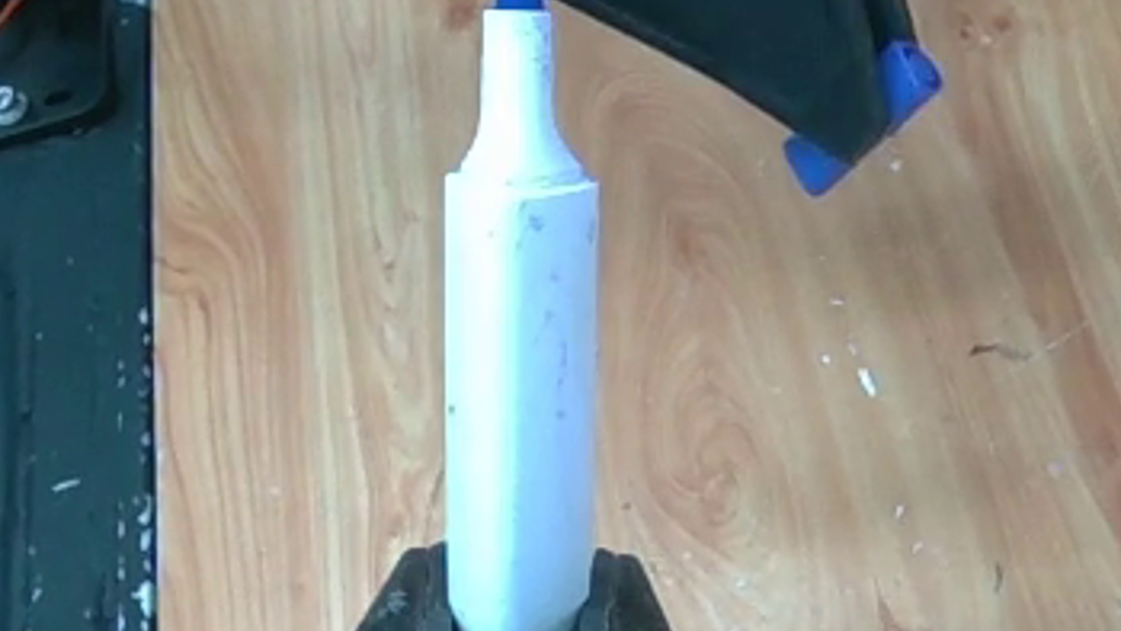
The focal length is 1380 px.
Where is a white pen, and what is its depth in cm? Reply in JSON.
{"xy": [520, 209], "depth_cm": 10.6}
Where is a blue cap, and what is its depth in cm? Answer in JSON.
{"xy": [908, 68], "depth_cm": 24.1}
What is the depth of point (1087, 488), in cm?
34.8
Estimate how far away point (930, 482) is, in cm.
35.8
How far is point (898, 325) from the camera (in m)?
0.380
